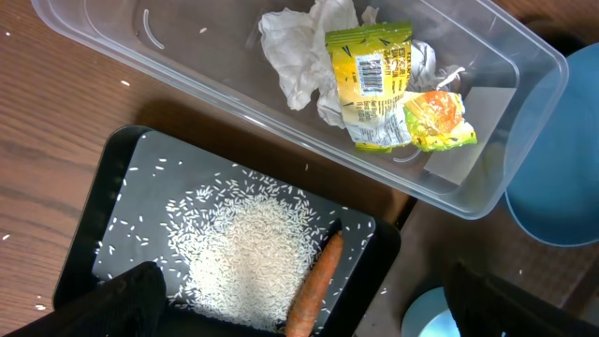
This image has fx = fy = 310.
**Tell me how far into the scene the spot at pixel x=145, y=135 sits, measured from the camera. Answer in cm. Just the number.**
26.5

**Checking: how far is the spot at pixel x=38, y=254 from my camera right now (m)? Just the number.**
0.278

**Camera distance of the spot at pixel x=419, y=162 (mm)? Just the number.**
316

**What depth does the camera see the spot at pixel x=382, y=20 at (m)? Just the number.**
0.267

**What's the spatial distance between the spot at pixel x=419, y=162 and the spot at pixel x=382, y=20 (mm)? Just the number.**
143

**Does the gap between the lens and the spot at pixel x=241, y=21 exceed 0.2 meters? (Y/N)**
Y

